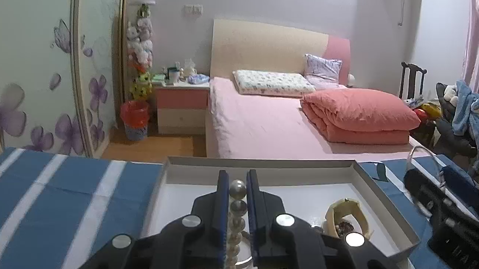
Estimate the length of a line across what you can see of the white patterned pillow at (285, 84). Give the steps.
True size ≈ 65.7 cm
Opposite edges: (236, 81), (313, 86)
Size in pixels = sqrt((313 - 236)^2 + (86 - 81)^2) = 77 px
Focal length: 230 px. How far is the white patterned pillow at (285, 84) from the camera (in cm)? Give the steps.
Distance = focal length * true size / size in pixels = 230 * 65.7 / 77 = 196.2 cm
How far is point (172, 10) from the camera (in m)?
1.860
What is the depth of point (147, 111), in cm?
181.0
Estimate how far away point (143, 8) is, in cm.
166.6
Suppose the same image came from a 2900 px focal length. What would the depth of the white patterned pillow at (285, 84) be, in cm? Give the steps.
Distance = focal length * true size / size in pixels = 2900 * 65.7 / 77 = 2474.4 cm
